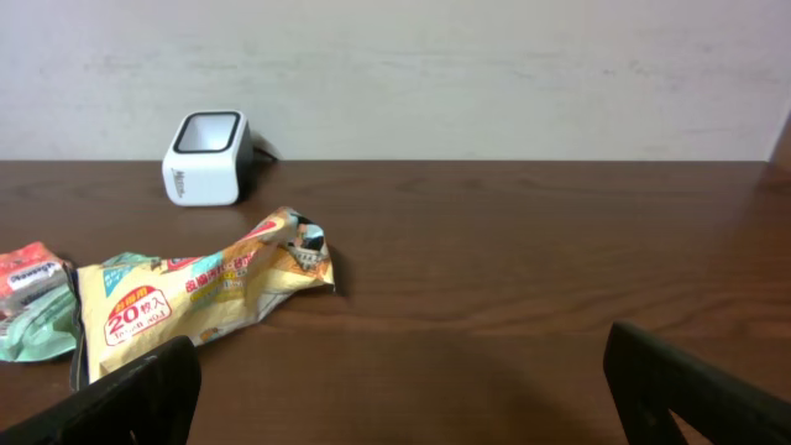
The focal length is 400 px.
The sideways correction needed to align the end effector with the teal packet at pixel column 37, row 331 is 10.0 inches to the left.
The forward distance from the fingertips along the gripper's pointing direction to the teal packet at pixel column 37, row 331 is 5.9 inches.
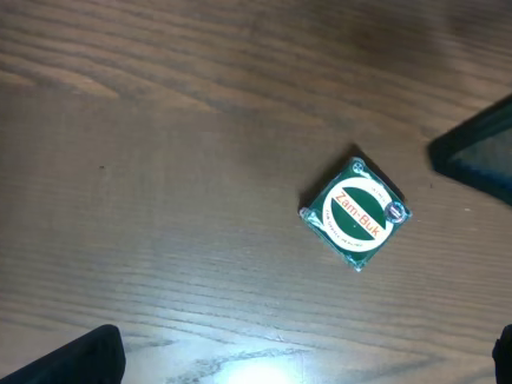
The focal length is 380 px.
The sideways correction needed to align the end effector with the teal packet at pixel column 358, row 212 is 1.5 inches to the right.
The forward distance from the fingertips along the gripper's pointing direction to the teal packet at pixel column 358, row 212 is 7.5 inches.
